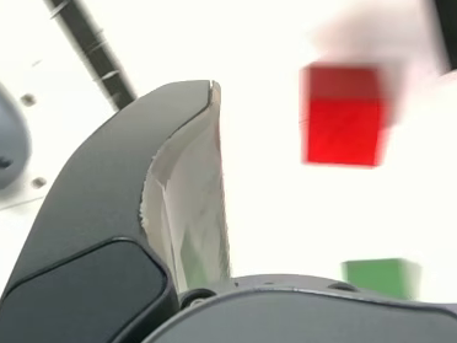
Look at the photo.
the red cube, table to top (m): 0.040
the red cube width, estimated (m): 0.037
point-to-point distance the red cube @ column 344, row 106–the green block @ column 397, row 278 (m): 0.153
